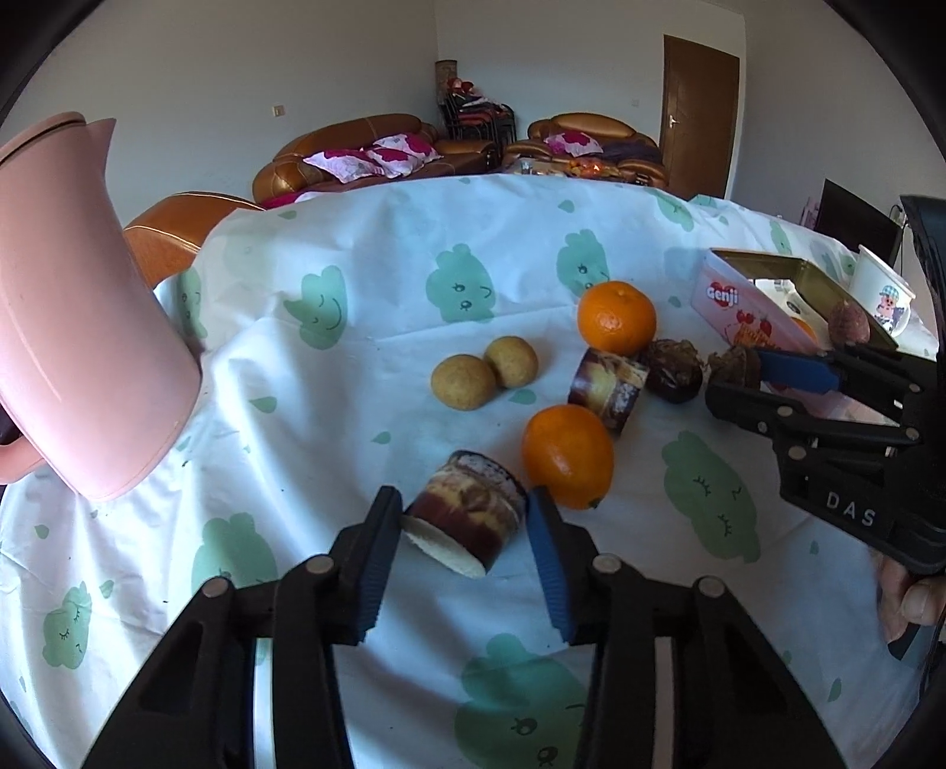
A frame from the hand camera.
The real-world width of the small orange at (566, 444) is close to 3.4cm.
